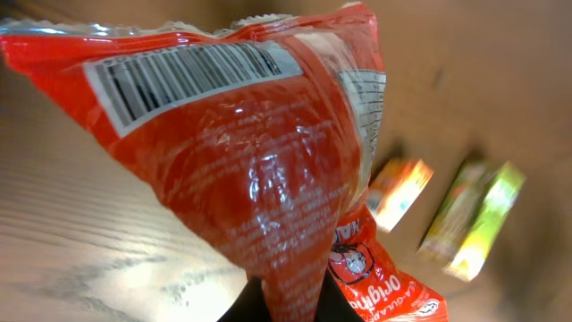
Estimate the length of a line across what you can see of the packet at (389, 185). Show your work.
Actual size ≈ 4.8 cm
Opposite edges: (377, 177), (412, 202)
Apparent size = sqrt((412 - 377)^2 + (202 - 177)^2) = 43 px
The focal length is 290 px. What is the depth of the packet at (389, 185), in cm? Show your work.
Depth = focal length * actual size / apparent size = 290 * 4.8 / 43 = 32.4 cm
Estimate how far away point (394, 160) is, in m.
0.352
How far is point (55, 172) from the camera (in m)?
0.254
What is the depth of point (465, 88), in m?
0.382
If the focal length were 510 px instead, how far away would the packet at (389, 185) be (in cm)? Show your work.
Depth = focal length * actual size / apparent size = 510 * 4.8 / 43 = 56.9 cm
